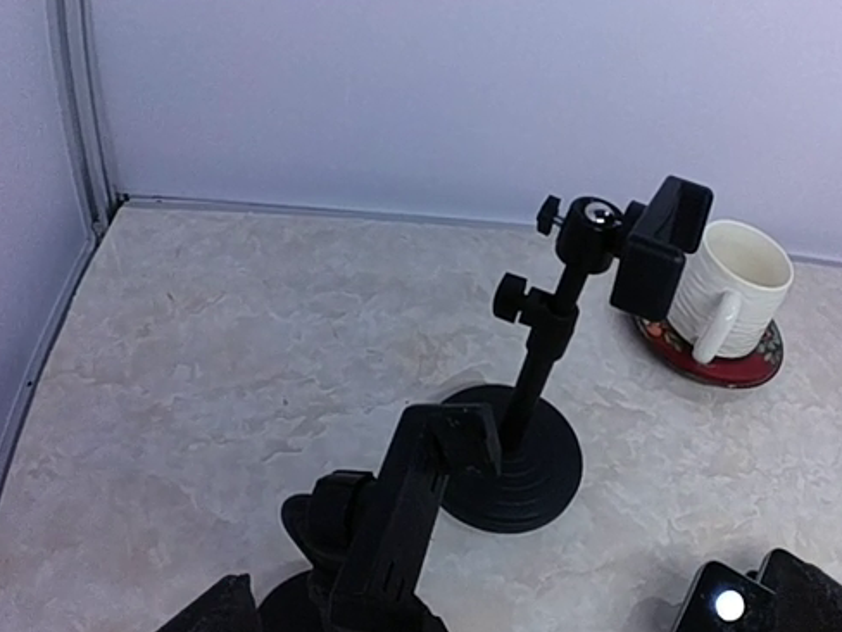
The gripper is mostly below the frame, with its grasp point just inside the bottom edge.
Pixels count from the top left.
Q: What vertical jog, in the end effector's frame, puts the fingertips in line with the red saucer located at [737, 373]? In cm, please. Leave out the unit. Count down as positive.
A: 18.1
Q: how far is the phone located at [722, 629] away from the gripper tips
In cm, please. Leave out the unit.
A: 27.7
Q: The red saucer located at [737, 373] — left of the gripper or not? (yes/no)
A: no
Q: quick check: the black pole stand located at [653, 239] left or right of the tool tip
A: right
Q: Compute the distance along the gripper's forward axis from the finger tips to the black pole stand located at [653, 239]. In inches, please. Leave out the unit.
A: 6.2
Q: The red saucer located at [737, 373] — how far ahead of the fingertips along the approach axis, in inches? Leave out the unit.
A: 14.1
